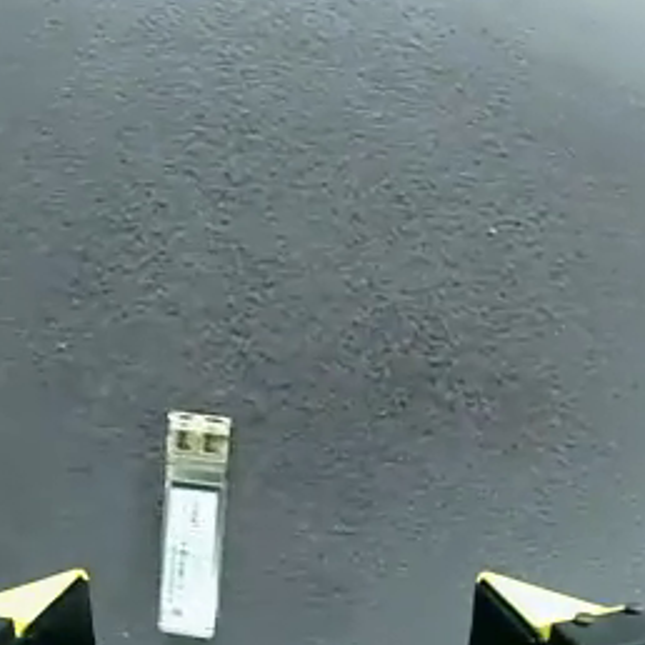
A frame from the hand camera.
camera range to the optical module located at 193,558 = 120 mm.
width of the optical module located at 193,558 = 14 mm.
